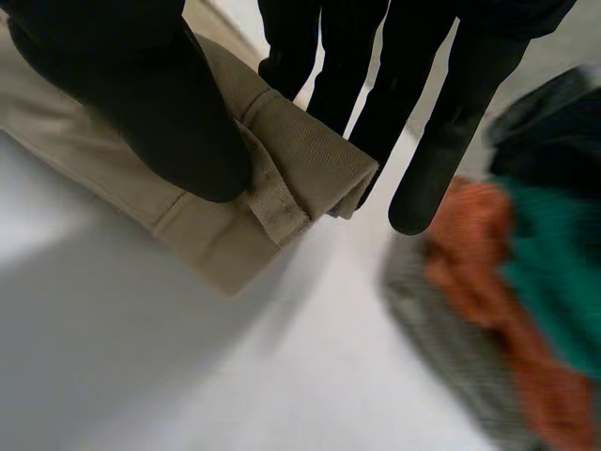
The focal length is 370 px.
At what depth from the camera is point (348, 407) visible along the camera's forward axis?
8.16 inches

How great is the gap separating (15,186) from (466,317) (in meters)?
0.269

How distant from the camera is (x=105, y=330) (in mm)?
150

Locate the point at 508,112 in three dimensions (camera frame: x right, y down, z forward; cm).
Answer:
(17.9, -9.4, 31.2)

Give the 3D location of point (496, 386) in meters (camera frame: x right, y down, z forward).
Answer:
(0.140, 0.115, 0.257)

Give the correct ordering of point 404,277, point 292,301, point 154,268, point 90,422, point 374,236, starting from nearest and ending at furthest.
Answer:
point 90,422 → point 154,268 → point 292,301 → point 404,277 → point 374,236

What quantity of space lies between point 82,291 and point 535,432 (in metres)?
0.292

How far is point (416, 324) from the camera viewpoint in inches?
10.37

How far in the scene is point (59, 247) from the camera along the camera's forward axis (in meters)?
0.157

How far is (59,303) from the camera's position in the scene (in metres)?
0.145

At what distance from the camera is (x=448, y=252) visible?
0.829 feet

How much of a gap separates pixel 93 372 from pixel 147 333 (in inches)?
1.01

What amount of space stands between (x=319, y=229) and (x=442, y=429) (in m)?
0.161

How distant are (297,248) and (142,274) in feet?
0.358

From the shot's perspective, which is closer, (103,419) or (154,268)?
(103,419)

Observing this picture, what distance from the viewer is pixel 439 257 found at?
0.846ft

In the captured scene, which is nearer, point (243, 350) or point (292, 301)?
point (243, 350)

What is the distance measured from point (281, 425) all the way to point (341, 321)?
82 millimetres

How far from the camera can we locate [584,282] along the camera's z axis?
0.172 meters

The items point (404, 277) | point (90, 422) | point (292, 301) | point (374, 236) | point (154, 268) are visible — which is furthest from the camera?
point (374, 236)

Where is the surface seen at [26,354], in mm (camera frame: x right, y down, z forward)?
(-96, 47, 130)

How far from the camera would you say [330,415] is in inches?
7.73

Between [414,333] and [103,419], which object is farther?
[414,333]
